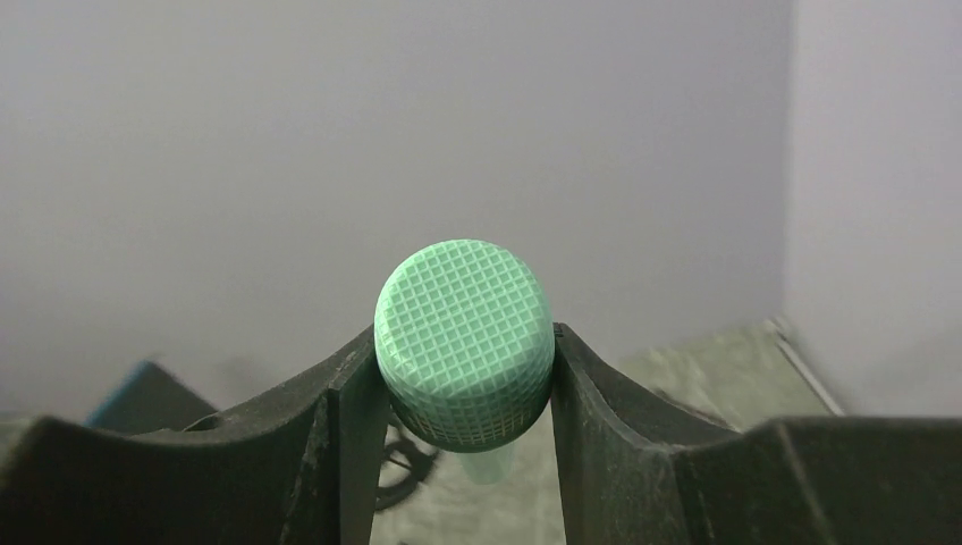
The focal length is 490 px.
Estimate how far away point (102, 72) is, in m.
0.52
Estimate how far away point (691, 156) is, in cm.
59.8
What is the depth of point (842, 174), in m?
0.52
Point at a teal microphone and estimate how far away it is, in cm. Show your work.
Pixel: (462, 315)
Opposite edges: (415, 434), (514, 255)
Apparent span = sqrt((514 - 415)^2 + (434 - 255)^2) = 205 px
Real span ≈ 4.8 cm
Depth = focal length * real span / apparent span = 490 * 4.8 / 205 = 11.5 cm
